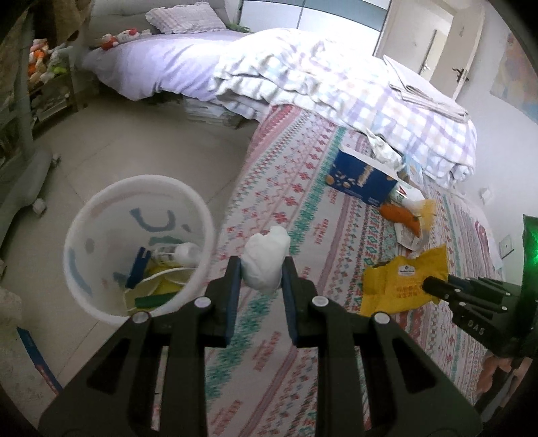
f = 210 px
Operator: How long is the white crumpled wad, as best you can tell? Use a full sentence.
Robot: Lengthwise, the white crumpled wad comes in at around 4.1 cm.
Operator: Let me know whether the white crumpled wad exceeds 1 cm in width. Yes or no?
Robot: yes
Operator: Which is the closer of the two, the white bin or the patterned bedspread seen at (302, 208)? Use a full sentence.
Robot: In the depth comparison of the white bin and the patterned bedspread, the closer one is the patterned bedspread.
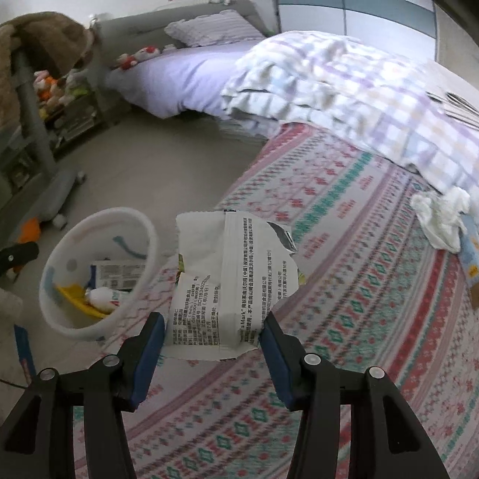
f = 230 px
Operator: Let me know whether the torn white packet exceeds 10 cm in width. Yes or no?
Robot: no
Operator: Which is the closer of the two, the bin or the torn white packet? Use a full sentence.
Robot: In the depth comparison of the bin and the torn white packet, the closer one is the torn white packet.
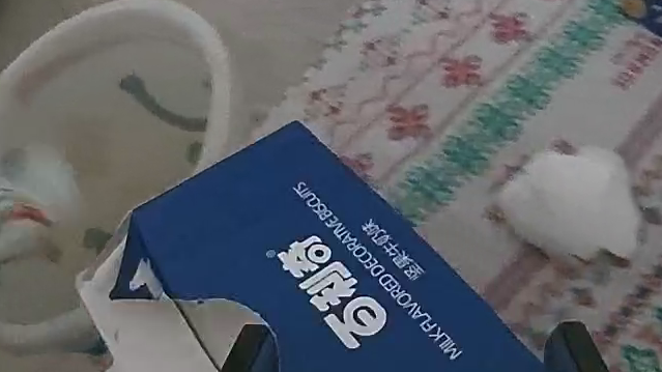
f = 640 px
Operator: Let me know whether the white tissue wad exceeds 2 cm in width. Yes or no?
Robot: yes
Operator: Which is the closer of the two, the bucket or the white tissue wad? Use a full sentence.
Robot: In the depth comparison of the bucket and the white tissue wad, the closer one is the white tissue wad.
